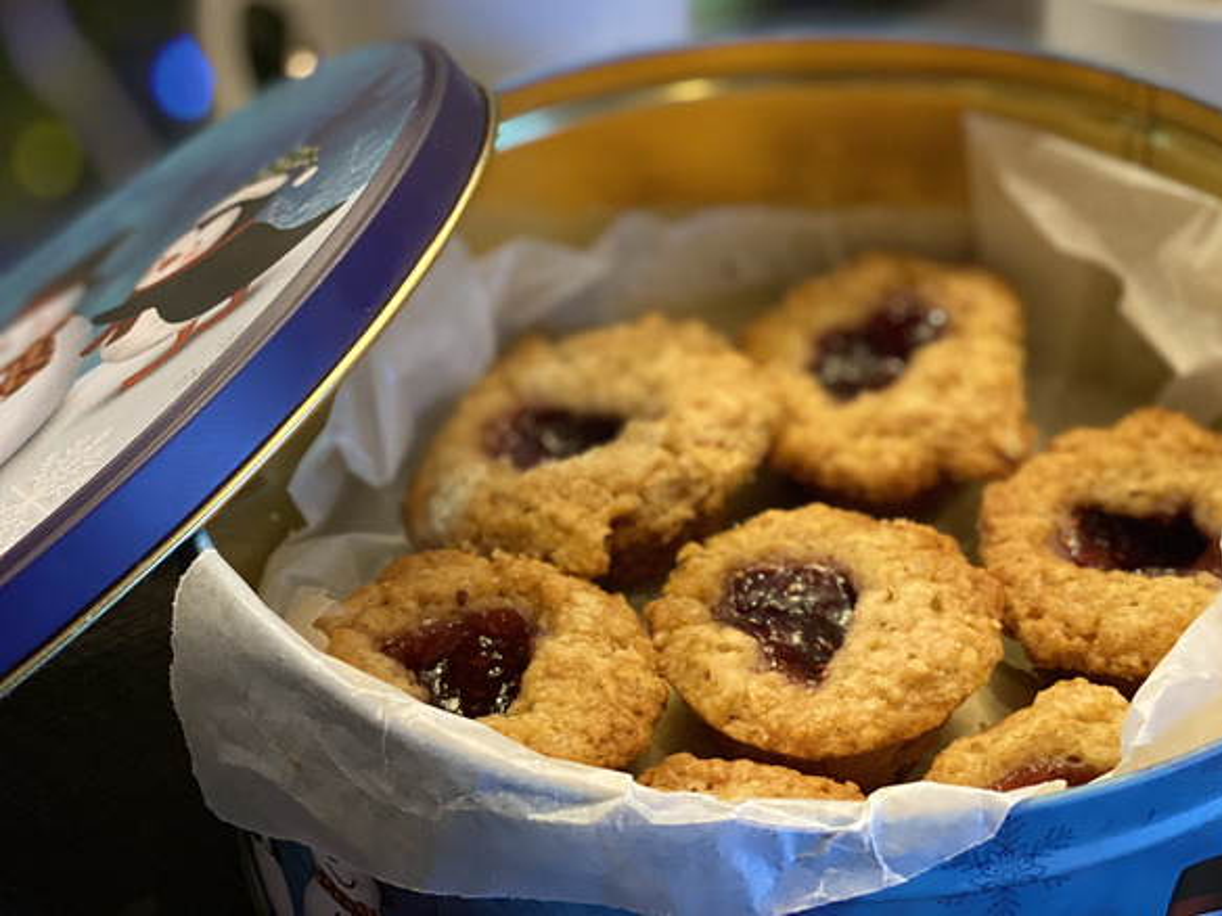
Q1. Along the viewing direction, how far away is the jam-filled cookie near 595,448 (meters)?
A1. The distance from the camera to the jam-filled cookie near 595,448 is 0.387 m.

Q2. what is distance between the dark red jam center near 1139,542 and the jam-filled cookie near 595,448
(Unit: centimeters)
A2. The vector from the dark red jam center near 1139,542 to the jam-filled cookie near 595,448 has a length of 9.4 cm.

